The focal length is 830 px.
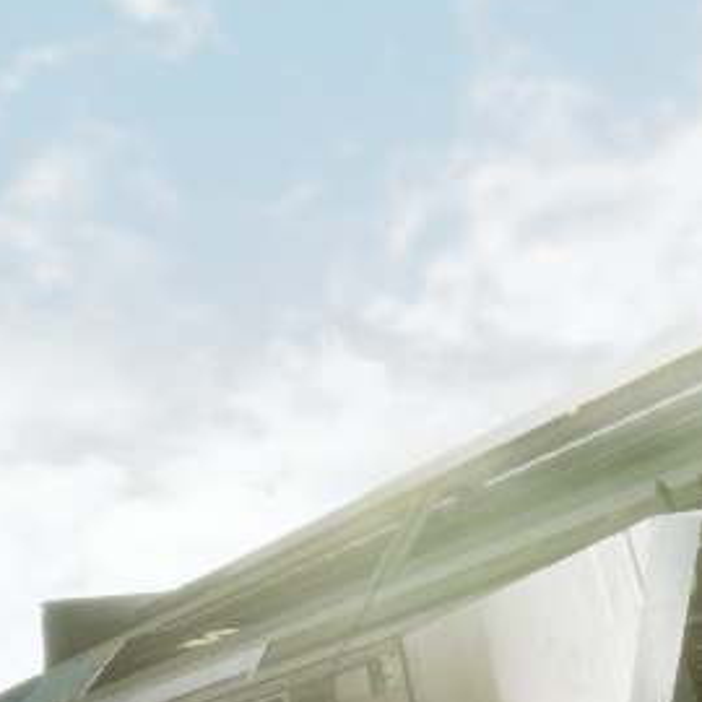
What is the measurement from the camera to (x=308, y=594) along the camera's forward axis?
11.0m

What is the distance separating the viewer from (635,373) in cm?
596

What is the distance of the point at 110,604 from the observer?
10876 millimetres

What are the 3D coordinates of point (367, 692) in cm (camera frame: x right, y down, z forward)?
(9, 149, 354)

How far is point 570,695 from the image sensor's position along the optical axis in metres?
1.97

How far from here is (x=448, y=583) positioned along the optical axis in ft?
11.9

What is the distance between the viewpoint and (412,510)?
15.2ft

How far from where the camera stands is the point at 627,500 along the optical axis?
3.06 metres

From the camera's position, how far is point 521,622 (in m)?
2.18

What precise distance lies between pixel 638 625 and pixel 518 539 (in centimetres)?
174

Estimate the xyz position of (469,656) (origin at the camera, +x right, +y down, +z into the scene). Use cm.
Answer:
(37, 94, 246)

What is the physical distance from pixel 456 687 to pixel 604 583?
0.90 meters

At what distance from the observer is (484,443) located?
7.00 metres

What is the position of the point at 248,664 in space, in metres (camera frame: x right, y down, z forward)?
(-0.52, 1.72, 4.58)

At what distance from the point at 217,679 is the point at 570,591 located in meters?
3.29
